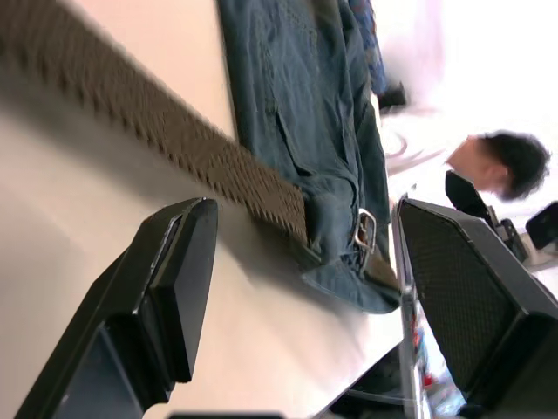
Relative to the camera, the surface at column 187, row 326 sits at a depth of 2.6 inches.
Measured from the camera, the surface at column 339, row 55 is 13.5 inches away.
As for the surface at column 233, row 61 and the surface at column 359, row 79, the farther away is the surface at column 359, row 79.
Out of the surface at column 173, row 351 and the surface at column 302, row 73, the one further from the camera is the surface at column 302, row 73.
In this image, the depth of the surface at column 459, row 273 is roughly 2.7 inches.
